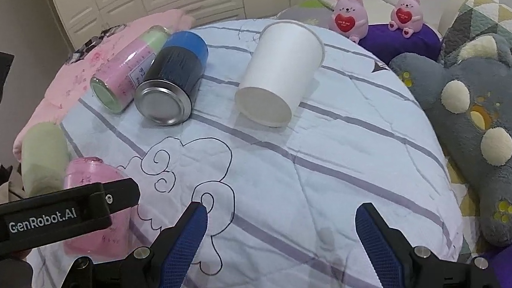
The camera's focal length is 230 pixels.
Operator: If the white paper cup at <289, 53> is pushed straight away from the pink-labelled jar at <110, 243>, which way does the white paper cup at <289, 53> slide in the image, left or right?
Robot: right
Operator: If the photo were rotated 180 degrees, would the pink-labelled jar at <110, 243> be to the right or left of the white paper cup at <289, 53>?
Robot: right
Operator: Which is nearer the right edge of the frame, the grey plush toy at <467, 97> or the dark blue can at <166, 94>?
Robot: the grey plush toy
Operator: Turn this picture through a full turn: is the dark blue can at <166, 94> then on the left or right of it?
Robot: left
Operator: For an observer way out past the dark blue can at <166, 94> and the pink-labelled jar at <110, 243>, facing the camera, which would be the foreground object, the dark blue can at <166, 94> or the pink-labelled jar at <110, 243>?
Robot: the dark blue can
Operator: Which direction, left or right, would you tug the grey plush toy at <467, 97> to get it nearer the middle of the image?
Robot: left
